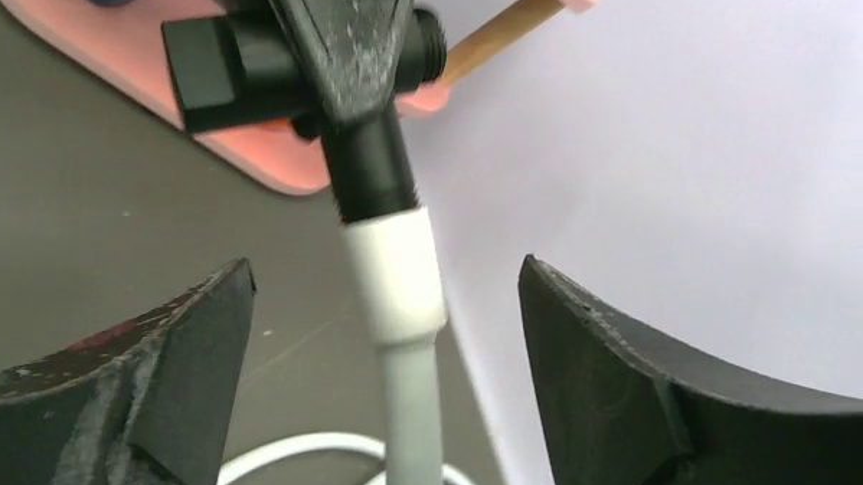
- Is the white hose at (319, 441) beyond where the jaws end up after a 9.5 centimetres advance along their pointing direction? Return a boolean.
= False
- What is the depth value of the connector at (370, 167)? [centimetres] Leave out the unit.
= 13.1
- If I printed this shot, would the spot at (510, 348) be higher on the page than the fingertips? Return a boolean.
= False
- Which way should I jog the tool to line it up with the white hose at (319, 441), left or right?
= left
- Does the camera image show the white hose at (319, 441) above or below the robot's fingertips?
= Below
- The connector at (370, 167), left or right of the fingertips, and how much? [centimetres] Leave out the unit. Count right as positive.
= -0.3
